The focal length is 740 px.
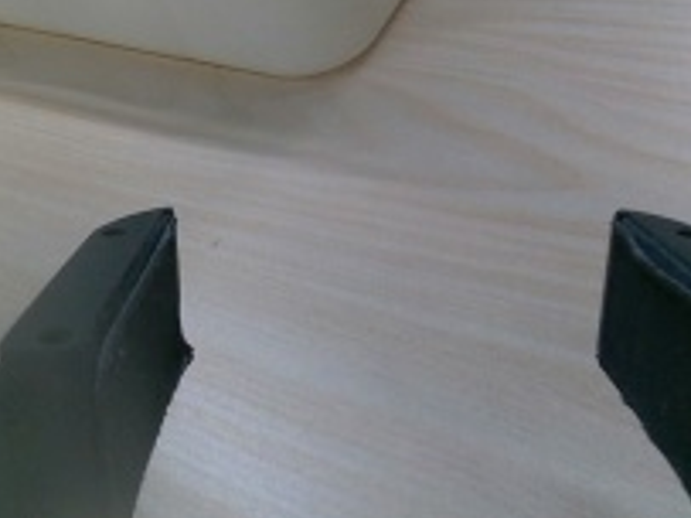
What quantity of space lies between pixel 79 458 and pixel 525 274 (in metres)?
0.12

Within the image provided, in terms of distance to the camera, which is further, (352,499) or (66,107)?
(66,107)

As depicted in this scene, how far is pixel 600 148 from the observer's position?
0.618ft

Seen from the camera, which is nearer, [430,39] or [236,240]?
[236,240]

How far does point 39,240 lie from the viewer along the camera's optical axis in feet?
0.67

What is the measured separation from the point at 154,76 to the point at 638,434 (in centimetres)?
17.8

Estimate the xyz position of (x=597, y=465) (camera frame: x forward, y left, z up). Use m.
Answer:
(0.141, -0.047, -0.038)

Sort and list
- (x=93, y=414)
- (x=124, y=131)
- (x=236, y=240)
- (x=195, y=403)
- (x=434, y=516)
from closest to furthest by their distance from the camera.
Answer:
(x=93, y=414) → (x=434, y=516) → (x=195, y=403) → (x=236, y=240) → (x=124, y=131)

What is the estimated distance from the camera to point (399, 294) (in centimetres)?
17.2

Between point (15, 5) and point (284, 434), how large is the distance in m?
0.19

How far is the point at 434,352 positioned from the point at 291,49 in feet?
0.33

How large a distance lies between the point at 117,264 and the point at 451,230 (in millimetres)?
109

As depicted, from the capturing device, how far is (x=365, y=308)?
17.1 cm

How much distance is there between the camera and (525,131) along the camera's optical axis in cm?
19.6

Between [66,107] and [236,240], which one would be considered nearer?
[236,240]

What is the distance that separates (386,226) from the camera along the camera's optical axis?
0.607 feet

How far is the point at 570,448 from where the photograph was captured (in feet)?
0.47

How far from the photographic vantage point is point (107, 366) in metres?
0.07

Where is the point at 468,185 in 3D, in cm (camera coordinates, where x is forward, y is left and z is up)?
(18.8, -3.1, 1.9)

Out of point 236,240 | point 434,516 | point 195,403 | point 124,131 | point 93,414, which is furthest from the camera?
point 124,131

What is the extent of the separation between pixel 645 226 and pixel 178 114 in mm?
165

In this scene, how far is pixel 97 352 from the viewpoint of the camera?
69mm

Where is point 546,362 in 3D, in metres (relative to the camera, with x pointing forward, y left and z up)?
(0.156, -0.041, -0.021)
